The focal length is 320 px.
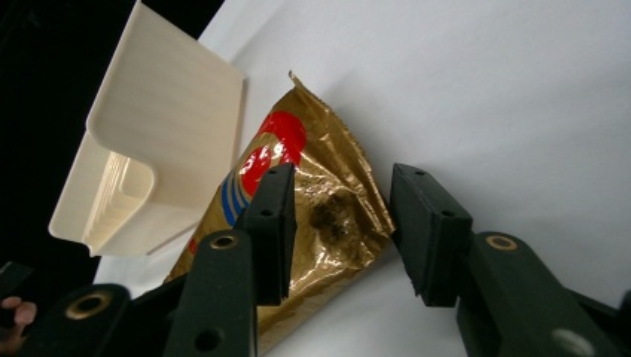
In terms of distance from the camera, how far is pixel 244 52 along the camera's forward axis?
0.992ft

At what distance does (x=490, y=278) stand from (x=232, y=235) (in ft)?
0.172

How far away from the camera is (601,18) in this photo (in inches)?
3.40

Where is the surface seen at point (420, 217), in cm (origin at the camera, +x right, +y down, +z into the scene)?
(2.5, 0.9, 7.7)

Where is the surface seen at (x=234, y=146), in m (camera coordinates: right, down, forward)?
(-0.060, -0.025, 0.245)

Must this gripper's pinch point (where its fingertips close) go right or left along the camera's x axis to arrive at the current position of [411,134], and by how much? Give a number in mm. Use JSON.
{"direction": "right", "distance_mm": 28}

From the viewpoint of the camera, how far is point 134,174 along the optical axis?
0.207 metres

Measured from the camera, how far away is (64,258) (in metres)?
1.133

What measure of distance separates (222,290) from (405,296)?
0.070m

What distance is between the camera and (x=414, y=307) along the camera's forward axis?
102 millimetres

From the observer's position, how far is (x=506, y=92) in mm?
100

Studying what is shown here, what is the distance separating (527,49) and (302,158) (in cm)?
7.9

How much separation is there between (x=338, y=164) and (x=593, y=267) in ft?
0.223

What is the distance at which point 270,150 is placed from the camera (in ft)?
0.439

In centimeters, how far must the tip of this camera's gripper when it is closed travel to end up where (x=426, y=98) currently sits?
5.3

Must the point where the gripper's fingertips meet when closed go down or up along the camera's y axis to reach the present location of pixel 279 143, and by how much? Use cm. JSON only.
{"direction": "up", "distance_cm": 2.3}

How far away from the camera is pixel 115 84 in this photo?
0.186m

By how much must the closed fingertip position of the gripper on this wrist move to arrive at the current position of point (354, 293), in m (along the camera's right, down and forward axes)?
(0.006, 0.035, 0.010)

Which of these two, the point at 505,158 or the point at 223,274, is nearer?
the point at 223,274

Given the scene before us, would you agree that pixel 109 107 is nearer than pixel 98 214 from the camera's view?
Yes

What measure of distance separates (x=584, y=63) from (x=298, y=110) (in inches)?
3.64

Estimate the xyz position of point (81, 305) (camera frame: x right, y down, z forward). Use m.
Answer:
(-0.041, 0.022, 0.056)

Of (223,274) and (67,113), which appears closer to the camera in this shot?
(223,274)

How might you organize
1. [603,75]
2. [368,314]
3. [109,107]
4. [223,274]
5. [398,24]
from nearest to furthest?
[223,274], [603,75], [368,314], [398,24], [109,107]

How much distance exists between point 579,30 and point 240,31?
0.311 m

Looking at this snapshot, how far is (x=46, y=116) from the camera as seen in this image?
1.173 metres

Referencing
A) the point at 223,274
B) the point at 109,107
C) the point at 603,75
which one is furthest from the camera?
the point at 109,107
